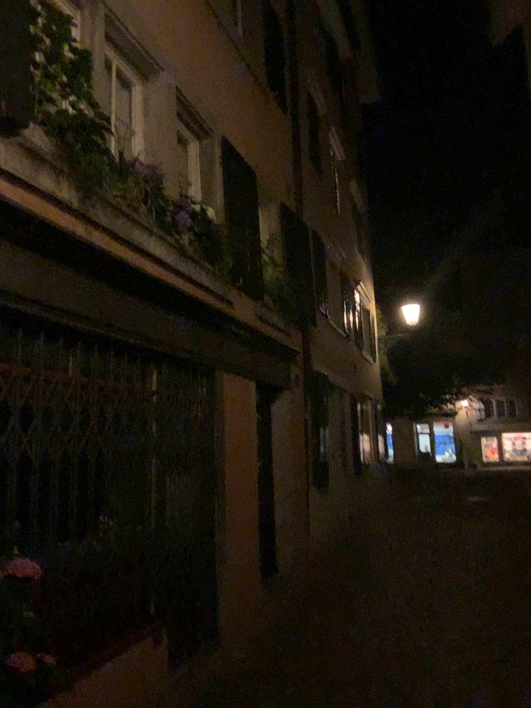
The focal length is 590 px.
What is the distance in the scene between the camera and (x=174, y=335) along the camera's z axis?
4172 millimetres

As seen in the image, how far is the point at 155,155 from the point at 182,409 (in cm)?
198

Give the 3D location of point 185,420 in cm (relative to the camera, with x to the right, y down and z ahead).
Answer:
(-61, 57, 452)

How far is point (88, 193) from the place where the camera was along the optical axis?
3318mm

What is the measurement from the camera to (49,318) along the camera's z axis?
296 centimetres

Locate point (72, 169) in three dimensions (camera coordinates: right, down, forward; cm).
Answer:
(-104, -96, 319)

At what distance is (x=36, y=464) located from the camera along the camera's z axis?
9.47 feet

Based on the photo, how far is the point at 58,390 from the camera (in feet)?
10.1

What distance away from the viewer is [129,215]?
376cm

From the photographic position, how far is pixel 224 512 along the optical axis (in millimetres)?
4895

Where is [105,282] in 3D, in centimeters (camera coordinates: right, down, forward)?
(-93, -37, 343)

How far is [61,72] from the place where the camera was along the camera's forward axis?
319 centimetres

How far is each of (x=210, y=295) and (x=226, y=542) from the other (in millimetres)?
2031

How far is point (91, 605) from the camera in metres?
3.19

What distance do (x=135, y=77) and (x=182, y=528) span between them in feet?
11.2
